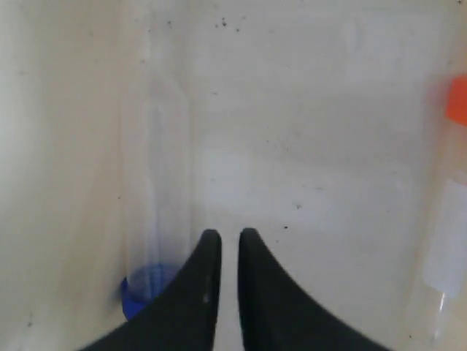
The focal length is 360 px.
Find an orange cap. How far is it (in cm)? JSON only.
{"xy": [456, 110], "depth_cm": 12.3}
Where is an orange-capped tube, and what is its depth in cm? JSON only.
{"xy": [436, 310], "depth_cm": 15.3}
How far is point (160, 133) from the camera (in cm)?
16.0
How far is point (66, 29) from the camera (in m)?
0.118
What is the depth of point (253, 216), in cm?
16.3
